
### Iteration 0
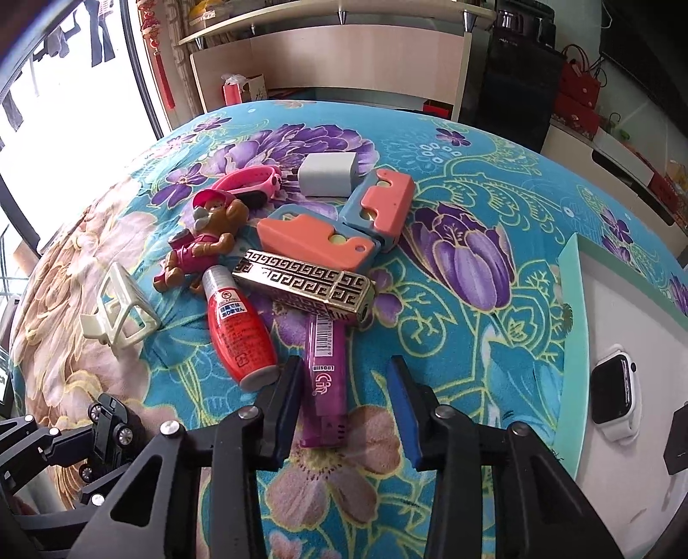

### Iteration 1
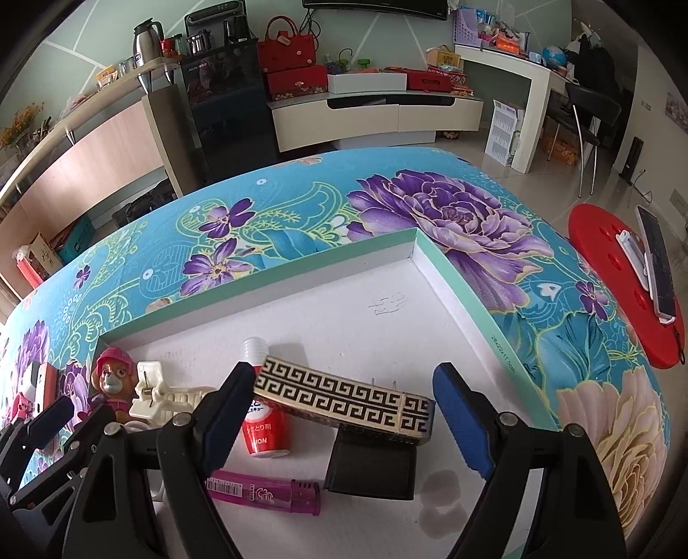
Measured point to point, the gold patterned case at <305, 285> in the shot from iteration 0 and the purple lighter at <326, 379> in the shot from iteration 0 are 0.04 m apart.
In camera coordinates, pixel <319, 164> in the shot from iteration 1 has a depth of 0.32 m.
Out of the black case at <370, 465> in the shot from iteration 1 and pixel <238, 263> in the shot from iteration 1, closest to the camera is the black case at <370, 465> in the shot from iteration 1.
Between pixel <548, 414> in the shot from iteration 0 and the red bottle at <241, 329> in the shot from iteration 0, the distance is 0.17 m.
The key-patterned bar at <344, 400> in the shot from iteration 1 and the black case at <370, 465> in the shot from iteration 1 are 0.04 m apart.
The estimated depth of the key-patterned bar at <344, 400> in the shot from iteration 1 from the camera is 0.10 m.
